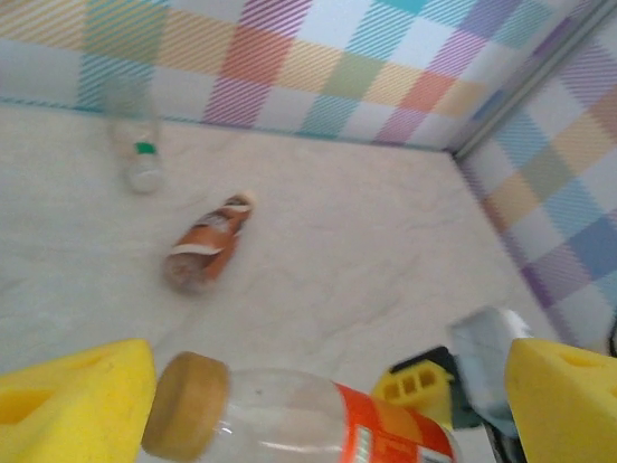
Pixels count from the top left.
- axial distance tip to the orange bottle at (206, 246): 13.2 in
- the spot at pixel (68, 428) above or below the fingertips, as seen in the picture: below
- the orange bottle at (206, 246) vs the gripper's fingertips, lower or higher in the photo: higher
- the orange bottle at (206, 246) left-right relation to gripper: left
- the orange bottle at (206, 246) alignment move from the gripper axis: 5.1 in to the left; 7.3 in down
